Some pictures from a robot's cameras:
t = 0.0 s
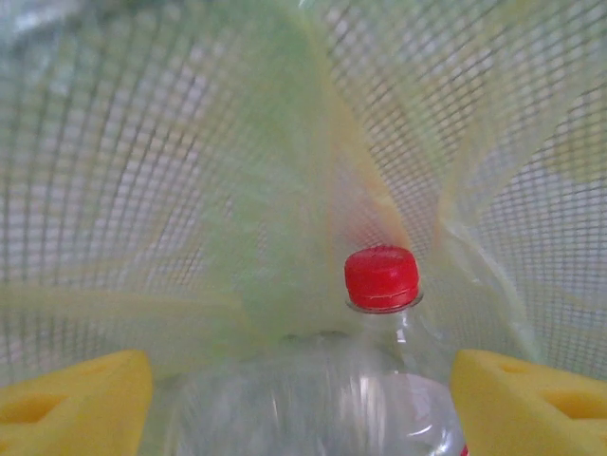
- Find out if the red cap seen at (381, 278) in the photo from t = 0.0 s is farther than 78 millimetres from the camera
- yes
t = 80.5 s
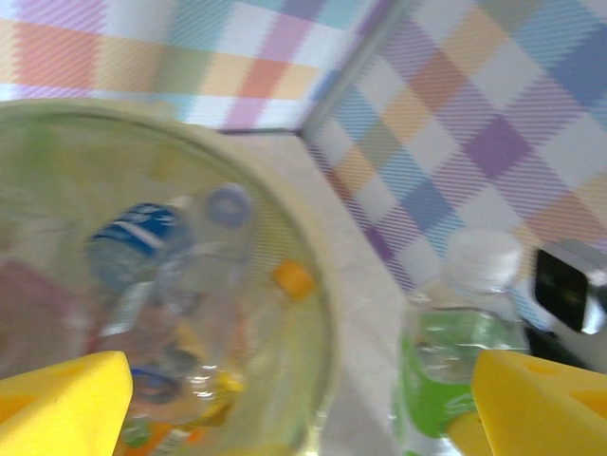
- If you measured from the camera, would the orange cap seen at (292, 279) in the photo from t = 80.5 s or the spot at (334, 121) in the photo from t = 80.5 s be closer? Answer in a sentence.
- Of the orange cap seen at (292, 279) in the photo from t = 80.5 s and the spot at (334, 121) in the photo from t = 80.5 s, the shallower in depth is the orange cap seen at (292, 279) in the photo from t = 80.5 s.
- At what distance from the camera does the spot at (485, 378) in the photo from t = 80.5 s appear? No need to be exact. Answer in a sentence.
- Seen from the camera, the spot at (485, 378) in the photo from t = 80.5 s lies at a depth of 88 millimetres.
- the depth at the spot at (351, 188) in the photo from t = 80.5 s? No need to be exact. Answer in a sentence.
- The z-distance from the camera to the spot at (351, 188) in the photo from t = 80.5 s is 909 millimetres.
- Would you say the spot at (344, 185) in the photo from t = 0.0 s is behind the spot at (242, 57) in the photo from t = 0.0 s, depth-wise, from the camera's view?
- yes
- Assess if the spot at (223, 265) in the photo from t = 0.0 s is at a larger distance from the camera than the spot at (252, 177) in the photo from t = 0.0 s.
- yes
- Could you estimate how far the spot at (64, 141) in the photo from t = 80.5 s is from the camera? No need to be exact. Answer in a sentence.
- The distance between the lens and the spot at (64, 141) in the photo from t = 80.5 s is 250 millimetres.
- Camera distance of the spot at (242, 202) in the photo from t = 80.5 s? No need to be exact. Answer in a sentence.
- The spot at (242, 202) in the photo from t = 80.5 s is at a depth of 299 millimetres.
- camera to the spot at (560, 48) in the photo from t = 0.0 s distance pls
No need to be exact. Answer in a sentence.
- The camera is separated from the spot at (560, 48) in the photo from t = 0.0 s by 80 millimetres.
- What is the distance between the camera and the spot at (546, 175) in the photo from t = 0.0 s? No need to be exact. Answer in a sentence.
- The spot at (546, 175) in the photo from t = 0.0 s lies at roughly 108 millimetres from the camera.
